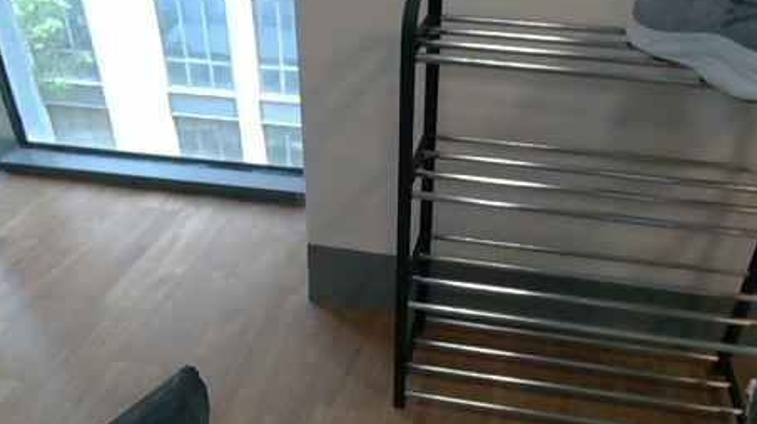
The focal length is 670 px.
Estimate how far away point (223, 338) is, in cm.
103.8
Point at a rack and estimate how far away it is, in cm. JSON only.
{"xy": [510, 329], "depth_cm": 101.0}
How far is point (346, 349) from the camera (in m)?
1.019
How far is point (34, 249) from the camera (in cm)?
123.7
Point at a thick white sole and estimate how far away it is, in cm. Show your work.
Pixel: (744, 74)
Opposite edges: (718, 86), (726, 39)
Apparent size = sqrt((726 - 718)^2 + (86 - 39)^2) = 48 px
Real size: about 3.9 cm
Distance from the camera = focal length * real size / apparent size = 670 * 3.9 / 48 = 54.4 cm
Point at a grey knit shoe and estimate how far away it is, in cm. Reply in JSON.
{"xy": [749, 32], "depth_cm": 53.2}
